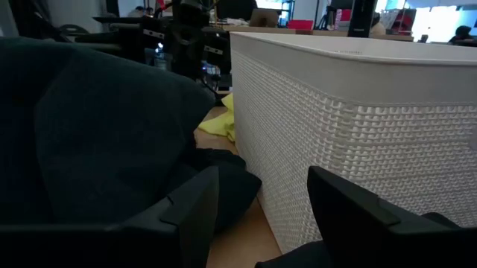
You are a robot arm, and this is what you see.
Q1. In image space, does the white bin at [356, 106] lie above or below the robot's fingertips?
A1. above

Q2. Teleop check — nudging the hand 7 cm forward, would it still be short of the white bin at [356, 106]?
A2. nope

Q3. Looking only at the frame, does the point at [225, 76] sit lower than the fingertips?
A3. nope

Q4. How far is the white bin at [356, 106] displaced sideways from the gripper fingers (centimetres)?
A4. right: 5 cm

